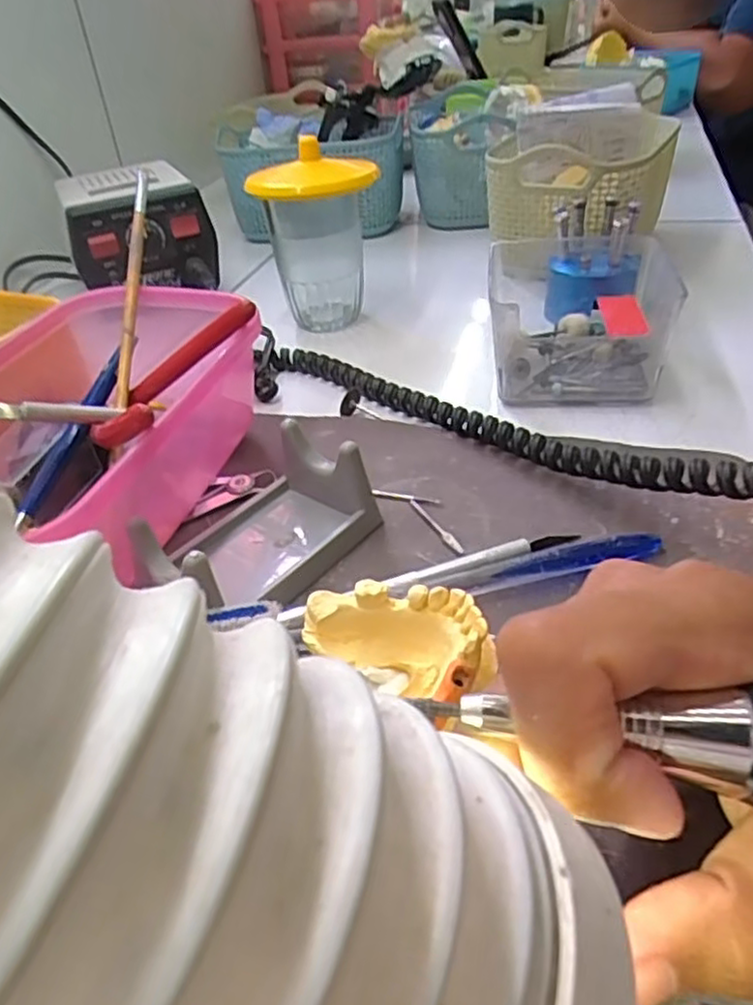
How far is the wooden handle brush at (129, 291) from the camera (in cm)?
37.1
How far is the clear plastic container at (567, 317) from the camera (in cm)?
41.1
